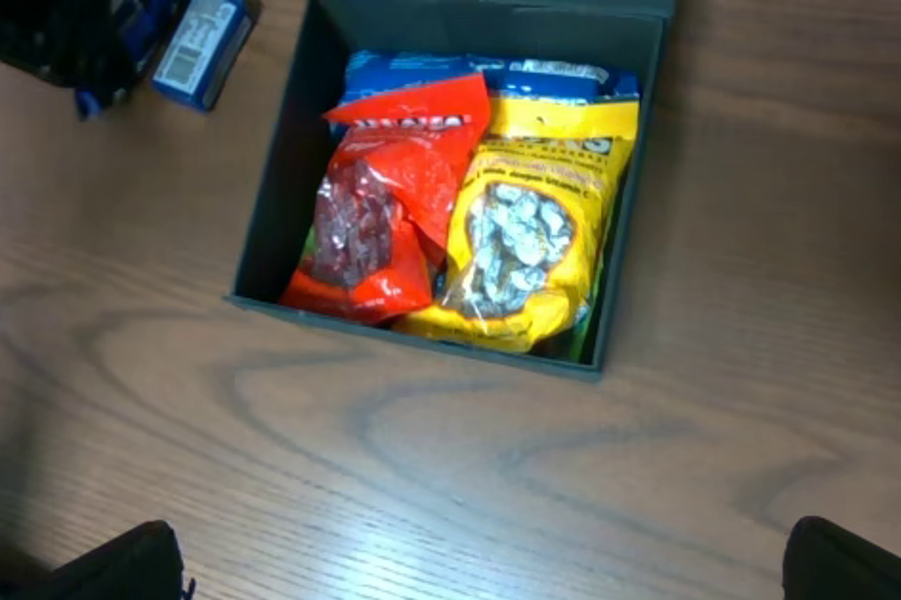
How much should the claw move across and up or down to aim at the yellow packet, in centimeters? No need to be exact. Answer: right 3, up 1
